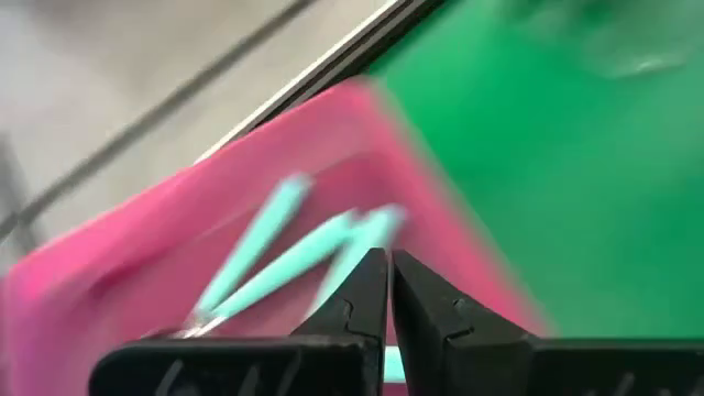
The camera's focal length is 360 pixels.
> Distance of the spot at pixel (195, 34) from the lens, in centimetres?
155.3 centimetres, roughly.
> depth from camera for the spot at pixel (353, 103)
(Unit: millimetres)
Around 225 millimetres.
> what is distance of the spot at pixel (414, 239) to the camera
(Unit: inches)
Around 9.4 inches.
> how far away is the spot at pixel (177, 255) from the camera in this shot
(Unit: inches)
Roughly 10.2 inches from the viewpoint.
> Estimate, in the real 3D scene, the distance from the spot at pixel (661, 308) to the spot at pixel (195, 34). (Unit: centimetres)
About 179.6 centimetres.
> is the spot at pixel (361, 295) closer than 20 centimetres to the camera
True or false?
true
